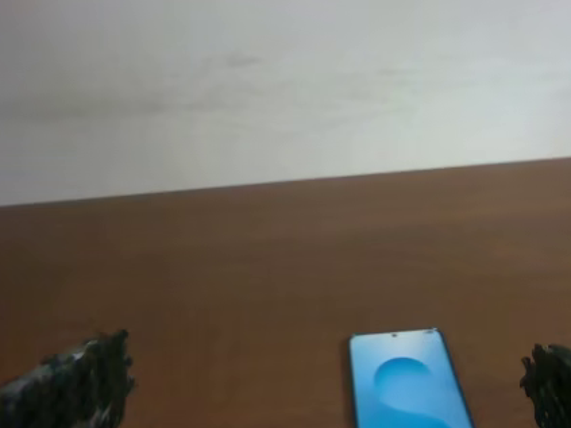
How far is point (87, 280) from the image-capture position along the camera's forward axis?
475 mm

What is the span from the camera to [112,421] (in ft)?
0.31

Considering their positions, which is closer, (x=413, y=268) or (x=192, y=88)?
(x=413, y=268)

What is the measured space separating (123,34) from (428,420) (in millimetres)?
520

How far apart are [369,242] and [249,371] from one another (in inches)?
7.91

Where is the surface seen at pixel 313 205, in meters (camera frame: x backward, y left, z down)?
(-0.561, -0.038, -0.011)

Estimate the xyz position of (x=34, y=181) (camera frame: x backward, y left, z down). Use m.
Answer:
(-0.633, 0.337, -0.044)

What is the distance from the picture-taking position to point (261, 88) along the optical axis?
570 millimetres

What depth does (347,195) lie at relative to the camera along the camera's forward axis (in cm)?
57.7

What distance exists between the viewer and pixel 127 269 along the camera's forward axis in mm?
484

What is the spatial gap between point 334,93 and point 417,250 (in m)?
0.24

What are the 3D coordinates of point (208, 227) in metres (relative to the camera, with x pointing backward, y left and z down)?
(-0.543, 0.091, 0.016)

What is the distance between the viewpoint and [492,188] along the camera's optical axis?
555 millimetres

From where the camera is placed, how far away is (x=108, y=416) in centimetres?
9.4

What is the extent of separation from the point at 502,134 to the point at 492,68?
9.9cm

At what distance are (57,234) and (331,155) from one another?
0.36 meters

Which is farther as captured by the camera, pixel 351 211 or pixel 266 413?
pixel 351 211

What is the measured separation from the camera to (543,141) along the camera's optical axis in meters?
0.60

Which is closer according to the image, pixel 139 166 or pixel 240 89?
pixel 240 89

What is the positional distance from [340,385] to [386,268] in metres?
0.15

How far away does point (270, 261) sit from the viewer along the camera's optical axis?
0.47 meters

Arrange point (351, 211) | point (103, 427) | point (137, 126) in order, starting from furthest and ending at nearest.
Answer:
point (137, 126) → point (351, 211) → point (103, 427)

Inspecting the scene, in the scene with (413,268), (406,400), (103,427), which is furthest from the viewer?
(413,268)
